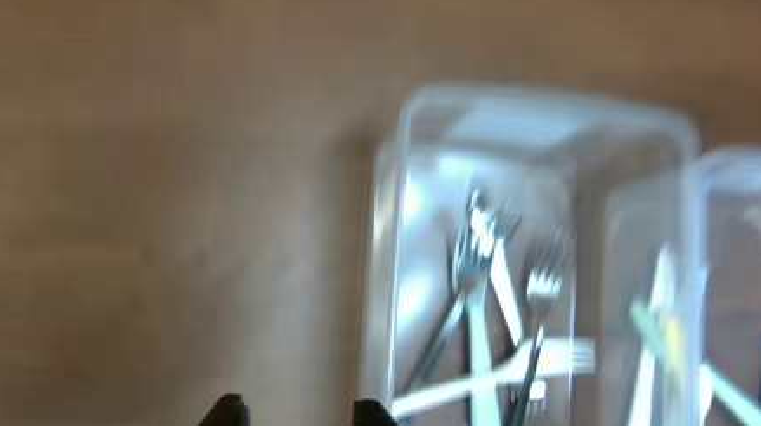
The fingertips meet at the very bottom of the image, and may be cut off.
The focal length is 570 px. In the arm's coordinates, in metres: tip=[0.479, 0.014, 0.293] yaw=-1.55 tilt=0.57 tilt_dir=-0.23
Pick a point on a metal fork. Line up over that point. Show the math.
Metal fork: pixel (548, 255)
Going straight down, the gripper lands at: (230, 306)
Error right in the image ≈ 0.239 m
Error up in the image ≈ 0.039 m
Image right, in the arm's axes = (cos(yaw), sin(yaw)) = (cos(-1.55), sin(-1.55)) = (0.021, -1.000)
Image up, in the arm's axes = (-sin(yaw), cos(yaw)) = (1.000, 0.021)
Move = error right · image right + error up · image up = 0.239 · (0.021, -1.000) + 0.039 · (1.000, 0.021) = (0.044, -0.238) m
Goal = tip + move = (0.479, 0.014) + (0.044, -0.238) = (0.523, -0.224) m
Distance to move = √(0.044² + (-0.238)²) = 0.242 m
Lined up already (within 0.02 m)? 0.242 ≥ 0.02, so no
